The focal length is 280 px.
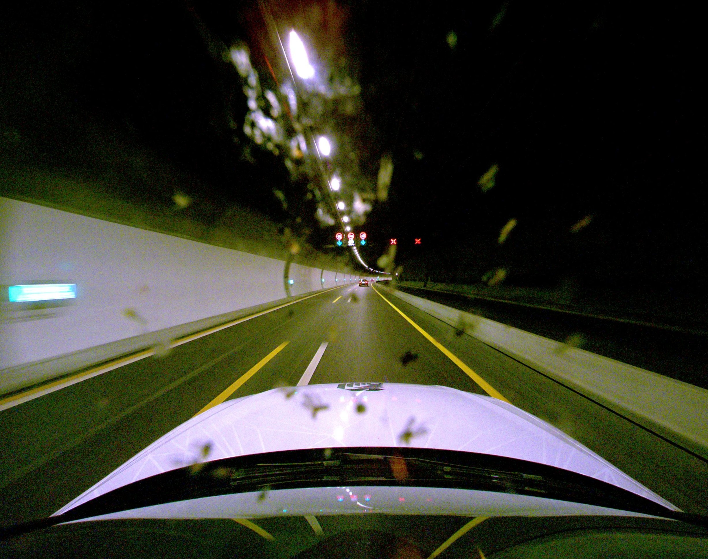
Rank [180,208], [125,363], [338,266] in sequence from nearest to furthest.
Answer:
[125,363] → [180,208] → [338,266]

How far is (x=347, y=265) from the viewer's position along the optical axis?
244 ft

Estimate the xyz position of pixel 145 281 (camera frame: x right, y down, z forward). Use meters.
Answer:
(-6.33, 0.07, 8.56)

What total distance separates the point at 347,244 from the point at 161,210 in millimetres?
23645

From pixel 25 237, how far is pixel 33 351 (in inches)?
85.4

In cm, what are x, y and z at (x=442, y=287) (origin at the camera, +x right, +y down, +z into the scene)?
(1116, 103, 3527)

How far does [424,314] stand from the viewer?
1120cm

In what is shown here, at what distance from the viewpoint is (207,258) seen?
1180cm

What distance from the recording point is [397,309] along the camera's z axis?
1341 centimetres

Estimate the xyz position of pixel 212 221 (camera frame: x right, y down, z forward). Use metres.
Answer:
(-5.62, -2.29, 11.20)

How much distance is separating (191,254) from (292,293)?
14948 mm

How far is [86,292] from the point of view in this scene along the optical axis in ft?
22.0

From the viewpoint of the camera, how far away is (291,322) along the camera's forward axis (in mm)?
9956

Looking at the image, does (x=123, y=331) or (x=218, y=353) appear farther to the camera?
(x=123, y=331)

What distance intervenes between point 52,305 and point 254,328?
4494 millimetres

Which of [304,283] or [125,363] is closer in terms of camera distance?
[125,363]

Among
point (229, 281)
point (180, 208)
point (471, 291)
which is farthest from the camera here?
point (471, 291)

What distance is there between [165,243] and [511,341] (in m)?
10.2

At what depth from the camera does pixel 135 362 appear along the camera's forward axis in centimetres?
544

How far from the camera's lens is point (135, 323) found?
7925mm

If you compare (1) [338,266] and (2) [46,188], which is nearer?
(2) [46,188]

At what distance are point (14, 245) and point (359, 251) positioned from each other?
6027cm

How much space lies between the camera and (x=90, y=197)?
638cm
